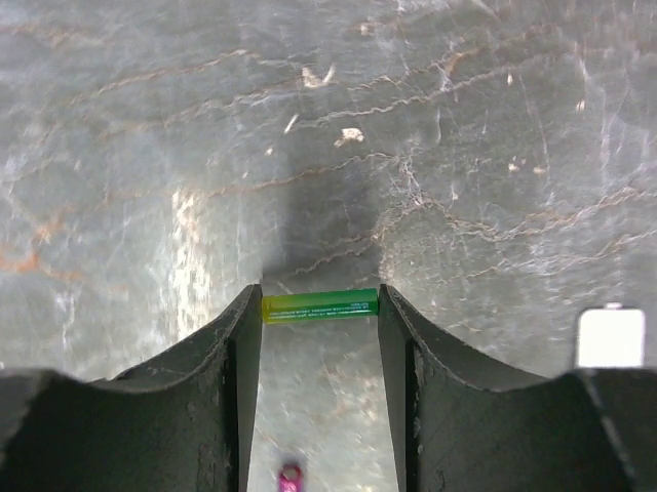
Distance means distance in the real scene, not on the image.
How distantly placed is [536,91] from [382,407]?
0.141 metres

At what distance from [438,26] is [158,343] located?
16.3 cm

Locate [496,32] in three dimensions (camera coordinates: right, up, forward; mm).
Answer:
(63, 80, 148)

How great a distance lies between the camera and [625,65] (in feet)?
0.497

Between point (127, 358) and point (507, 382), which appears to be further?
point (127, 358)

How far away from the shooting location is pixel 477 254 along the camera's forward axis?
16.1 centimetres

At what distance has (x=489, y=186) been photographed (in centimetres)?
15.7

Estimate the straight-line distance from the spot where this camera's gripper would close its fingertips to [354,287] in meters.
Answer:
0.018

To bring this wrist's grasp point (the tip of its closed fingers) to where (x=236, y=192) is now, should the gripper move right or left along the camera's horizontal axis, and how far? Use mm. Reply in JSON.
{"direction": "left", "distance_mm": 32}

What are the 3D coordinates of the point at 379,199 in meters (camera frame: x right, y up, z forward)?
(0.020, 0.018, 0.156)

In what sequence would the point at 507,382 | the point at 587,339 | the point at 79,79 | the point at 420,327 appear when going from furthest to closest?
1. the point at 587,339
2. the point at 79,79
3. the point at 420,327
4. the point at 507,382

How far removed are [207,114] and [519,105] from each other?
118 mm

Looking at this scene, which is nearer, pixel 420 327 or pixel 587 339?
pixel 420 327

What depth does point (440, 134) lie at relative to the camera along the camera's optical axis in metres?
0.153

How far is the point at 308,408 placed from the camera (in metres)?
0.169

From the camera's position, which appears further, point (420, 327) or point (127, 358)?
point (127, 358)

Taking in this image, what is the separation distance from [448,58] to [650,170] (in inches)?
3.69

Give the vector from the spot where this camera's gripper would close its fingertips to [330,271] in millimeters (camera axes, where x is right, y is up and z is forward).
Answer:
(4, 9, 10)

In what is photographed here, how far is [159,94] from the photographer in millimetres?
146

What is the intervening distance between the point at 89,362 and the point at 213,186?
0.088 m

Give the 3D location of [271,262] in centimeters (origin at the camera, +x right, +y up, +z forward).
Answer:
(-2.2, -0.6, 15.8)

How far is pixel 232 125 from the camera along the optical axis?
149mm

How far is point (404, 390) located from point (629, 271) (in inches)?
5.02

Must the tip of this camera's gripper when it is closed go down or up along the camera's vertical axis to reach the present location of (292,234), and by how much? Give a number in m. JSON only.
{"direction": "up", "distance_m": 0.023}

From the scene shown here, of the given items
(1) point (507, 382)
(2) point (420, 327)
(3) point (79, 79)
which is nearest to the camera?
(1) point (507, 382)

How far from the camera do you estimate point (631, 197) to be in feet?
0.526

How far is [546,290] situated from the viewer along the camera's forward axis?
0.541 ft
